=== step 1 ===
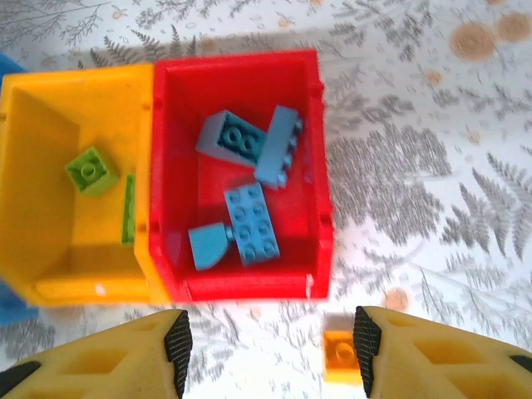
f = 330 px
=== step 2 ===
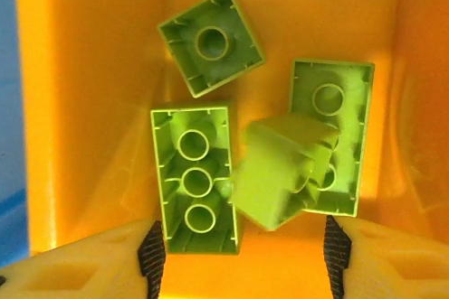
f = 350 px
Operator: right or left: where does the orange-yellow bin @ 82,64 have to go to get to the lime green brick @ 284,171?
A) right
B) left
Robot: A
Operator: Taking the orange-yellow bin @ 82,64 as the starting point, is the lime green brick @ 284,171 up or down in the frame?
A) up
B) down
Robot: B
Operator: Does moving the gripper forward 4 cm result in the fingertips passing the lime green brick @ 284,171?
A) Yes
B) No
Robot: A
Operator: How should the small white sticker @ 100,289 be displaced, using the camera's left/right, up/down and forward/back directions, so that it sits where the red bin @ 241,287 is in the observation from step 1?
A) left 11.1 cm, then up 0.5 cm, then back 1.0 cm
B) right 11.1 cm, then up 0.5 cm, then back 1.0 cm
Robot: B
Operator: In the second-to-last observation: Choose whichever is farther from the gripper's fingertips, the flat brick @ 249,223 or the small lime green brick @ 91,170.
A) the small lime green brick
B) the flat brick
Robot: A
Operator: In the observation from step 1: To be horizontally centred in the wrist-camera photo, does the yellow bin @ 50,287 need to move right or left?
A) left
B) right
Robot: B
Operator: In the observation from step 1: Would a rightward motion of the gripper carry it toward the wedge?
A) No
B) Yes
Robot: A
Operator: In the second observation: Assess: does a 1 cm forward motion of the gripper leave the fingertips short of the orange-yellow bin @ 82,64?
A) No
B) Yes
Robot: B
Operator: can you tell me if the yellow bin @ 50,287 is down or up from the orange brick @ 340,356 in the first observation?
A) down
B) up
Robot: B
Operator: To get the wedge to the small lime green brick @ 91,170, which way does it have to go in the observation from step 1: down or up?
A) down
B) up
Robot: B
